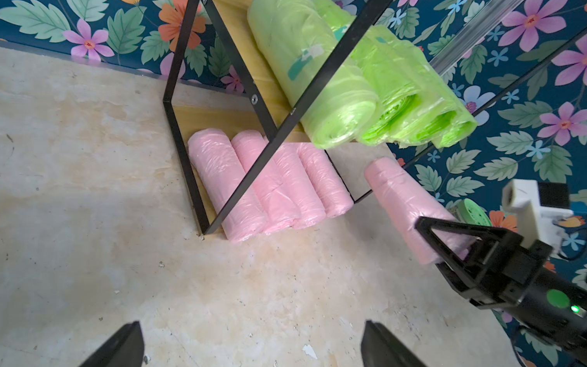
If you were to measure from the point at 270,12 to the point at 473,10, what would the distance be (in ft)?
2.04

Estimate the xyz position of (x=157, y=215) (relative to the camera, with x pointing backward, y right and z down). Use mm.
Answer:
(-283, -159, 34)

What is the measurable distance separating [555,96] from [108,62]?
0.82 m

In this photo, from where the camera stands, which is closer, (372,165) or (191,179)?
(191,179)

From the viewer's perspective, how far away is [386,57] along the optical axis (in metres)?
0.24

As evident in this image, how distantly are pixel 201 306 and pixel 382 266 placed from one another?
1.028 feet

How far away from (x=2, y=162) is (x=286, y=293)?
33.2 cm

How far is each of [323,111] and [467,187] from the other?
0.65 meters

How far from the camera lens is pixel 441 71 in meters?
0.70

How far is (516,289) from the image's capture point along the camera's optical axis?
261 mm

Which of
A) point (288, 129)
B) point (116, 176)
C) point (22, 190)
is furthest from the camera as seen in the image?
point (116, 176)

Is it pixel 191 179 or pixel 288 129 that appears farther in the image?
pixel 191 179

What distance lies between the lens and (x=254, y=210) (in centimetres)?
29.6

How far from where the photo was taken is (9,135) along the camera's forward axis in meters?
0.23

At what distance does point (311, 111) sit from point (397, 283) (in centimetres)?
37.6

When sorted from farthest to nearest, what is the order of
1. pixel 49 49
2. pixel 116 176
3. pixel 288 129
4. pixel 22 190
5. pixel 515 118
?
1. pixel 515 118
2. pixel 49 49
3. pixel 116 176
4. pixel 22 190
5. pixel 288 129

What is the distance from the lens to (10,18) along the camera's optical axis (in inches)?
11.44

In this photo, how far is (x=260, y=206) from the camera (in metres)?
0.30

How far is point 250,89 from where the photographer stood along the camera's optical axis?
0.21 metres

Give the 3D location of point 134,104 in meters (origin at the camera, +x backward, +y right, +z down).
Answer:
(-0.346, -0.228, -0.106)

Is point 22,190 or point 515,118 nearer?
point 22,190

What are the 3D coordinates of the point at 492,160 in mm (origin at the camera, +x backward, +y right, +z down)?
(-656, 440, -48)

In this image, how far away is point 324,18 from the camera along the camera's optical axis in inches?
9.30
